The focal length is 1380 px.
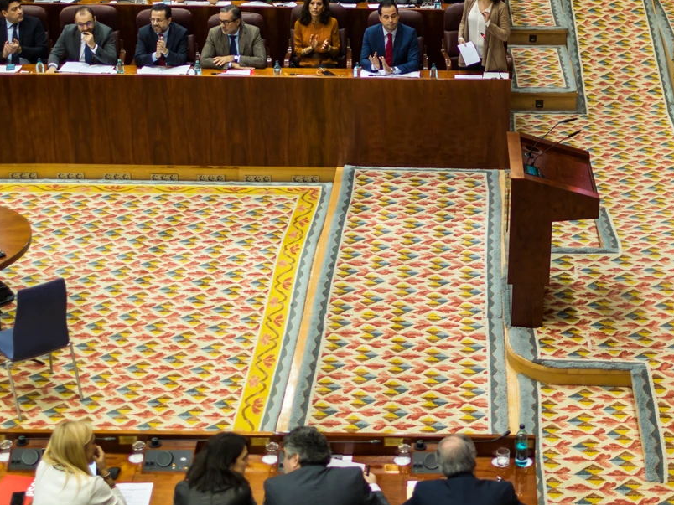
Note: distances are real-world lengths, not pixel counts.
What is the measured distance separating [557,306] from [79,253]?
3.38 metres

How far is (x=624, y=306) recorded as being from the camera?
8454 millimetres

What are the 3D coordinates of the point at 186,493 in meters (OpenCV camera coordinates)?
(-0.58, 0.95, 5.51)

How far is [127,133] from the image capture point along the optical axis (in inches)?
423

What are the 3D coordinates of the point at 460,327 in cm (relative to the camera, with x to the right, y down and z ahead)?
(77, 47, 852)

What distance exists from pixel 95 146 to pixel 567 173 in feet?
13.5

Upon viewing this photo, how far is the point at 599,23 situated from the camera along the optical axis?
42.7 feet

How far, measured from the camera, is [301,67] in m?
10.7

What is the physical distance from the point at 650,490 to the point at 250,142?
4.93 metres

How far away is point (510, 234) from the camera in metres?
7.99

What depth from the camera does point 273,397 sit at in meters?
7.91

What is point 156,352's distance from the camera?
852 centimetres

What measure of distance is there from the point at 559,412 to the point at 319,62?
4.20m

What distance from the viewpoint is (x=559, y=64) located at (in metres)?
12.3

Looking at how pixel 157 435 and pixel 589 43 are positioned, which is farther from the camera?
pixel 589 43

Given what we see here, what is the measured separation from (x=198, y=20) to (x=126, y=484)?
225 inches

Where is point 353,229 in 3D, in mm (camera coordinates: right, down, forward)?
(119, -160, 9799)

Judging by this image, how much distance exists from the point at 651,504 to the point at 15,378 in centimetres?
384

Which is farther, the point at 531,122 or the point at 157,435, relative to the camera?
the point at 531,122

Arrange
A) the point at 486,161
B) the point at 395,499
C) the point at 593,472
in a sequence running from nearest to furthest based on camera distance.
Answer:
1. the point at 395,499
2. the point at 593,472
3. the point at 486,161

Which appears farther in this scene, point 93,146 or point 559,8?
point 559,8

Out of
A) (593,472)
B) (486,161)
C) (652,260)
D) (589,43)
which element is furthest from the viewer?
(589,43)

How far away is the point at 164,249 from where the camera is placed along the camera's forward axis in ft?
32.2
